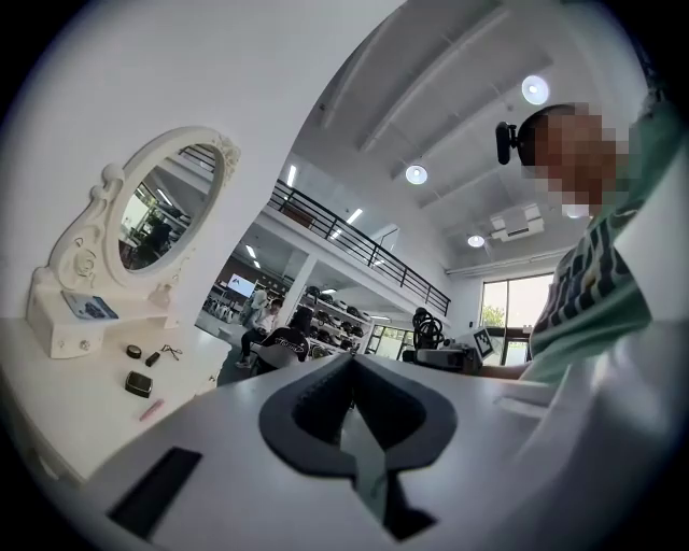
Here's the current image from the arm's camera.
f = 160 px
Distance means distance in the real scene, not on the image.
Going straight from point (273, 196) to point (459, 294) covers 22.6 feet.
Point (323, 184) and point (306, 299) are 12.3 feet apart.
Out of point (459, 294) and point (306, 299), closest to the camera is point (306, 299).
From the viewpoint of this photo, point (277, 189) is 11.9 feet away.
